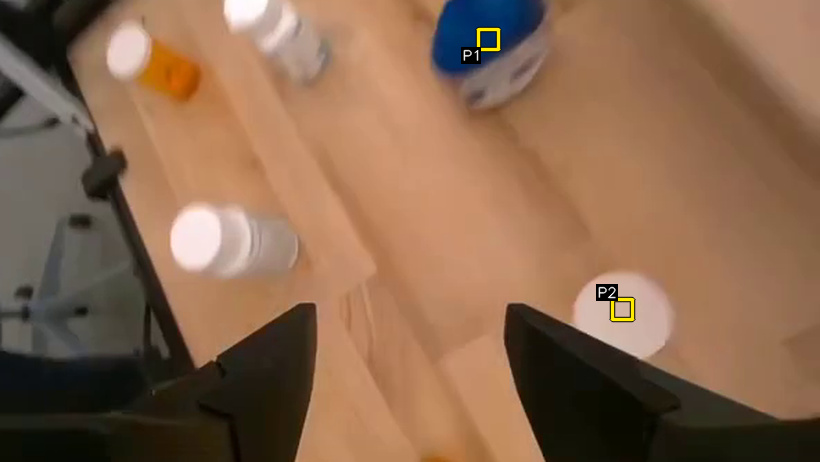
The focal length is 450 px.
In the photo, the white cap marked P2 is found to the right of the gripper.
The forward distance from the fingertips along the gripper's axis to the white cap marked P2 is 10.2 cm.
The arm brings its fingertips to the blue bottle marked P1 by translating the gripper 5.2 cm right, 7.3 cm up and 17.1 cm forward.
